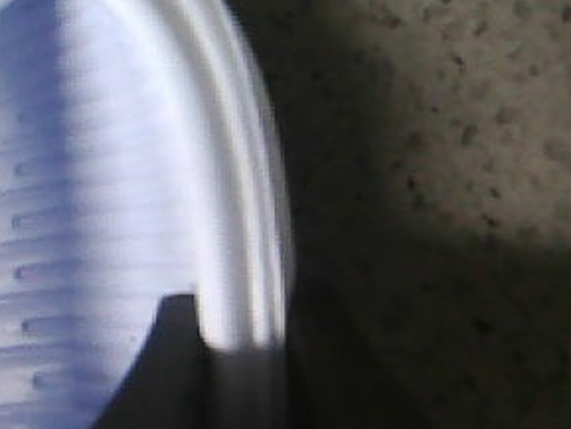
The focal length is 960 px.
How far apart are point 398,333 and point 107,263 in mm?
43

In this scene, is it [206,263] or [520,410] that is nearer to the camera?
[206,263]

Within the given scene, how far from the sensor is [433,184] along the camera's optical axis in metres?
0.139

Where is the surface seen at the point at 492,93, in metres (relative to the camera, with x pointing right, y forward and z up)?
(0.029, 0.134, 0.017)

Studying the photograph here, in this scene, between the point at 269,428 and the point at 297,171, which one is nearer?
the point at 269,428

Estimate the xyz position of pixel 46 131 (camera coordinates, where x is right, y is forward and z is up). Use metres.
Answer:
(-0.036, 0.144, 0.012)

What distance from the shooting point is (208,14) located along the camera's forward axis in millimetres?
111

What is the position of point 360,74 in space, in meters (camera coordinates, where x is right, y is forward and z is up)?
(0.011, 0.144, 0.021)

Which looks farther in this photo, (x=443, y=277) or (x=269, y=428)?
(x=443, y=277)

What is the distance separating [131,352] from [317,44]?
2.11 inches

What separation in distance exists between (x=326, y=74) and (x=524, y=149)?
3.2cm

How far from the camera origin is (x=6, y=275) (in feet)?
0.491

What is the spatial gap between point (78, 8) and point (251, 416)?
0.217 feet

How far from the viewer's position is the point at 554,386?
13.1cm

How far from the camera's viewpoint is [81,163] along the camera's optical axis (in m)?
0.144

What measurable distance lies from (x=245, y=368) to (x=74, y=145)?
5.9 centimetres

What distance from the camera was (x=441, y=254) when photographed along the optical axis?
13.8 centimetres

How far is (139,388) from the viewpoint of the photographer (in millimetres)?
93

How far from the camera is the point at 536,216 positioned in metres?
0.132

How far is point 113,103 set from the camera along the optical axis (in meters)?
0.140
